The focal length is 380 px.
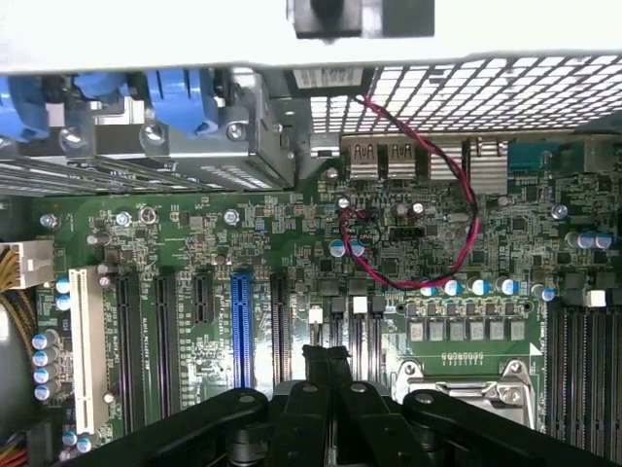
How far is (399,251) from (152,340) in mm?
142

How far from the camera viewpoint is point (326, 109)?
0.128 meters

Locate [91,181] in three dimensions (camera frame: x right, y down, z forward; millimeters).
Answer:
(-90, -23, 157)

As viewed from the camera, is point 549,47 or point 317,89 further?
point 317,89

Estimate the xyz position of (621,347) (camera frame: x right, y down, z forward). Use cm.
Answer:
(16.2, 5.7, 19.7)

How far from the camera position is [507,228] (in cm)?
19.9

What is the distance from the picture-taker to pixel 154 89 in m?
0.079

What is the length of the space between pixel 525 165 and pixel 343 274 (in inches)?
4.21

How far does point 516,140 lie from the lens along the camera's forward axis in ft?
0.567

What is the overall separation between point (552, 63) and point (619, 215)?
15.1 cm

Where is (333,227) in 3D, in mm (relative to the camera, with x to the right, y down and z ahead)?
(12, -6, 202)

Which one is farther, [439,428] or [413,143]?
[413,143]

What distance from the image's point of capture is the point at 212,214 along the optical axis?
0.204 m

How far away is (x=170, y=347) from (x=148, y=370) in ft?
0.060

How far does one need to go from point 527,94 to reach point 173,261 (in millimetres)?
175

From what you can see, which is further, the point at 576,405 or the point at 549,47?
the point at 576,405

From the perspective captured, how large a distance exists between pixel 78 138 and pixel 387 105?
8.9 cm

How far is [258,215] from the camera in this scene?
8.00 inches

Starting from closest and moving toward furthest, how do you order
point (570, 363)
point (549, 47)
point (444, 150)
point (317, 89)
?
point (549, 47), point (317, 89), point (444, 150), point (570, 363)

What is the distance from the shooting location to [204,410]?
9.3cm

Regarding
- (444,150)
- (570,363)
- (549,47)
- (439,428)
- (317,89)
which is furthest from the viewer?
(570,363)

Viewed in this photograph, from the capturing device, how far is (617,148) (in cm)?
19.6

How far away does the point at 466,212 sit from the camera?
0.655 ft
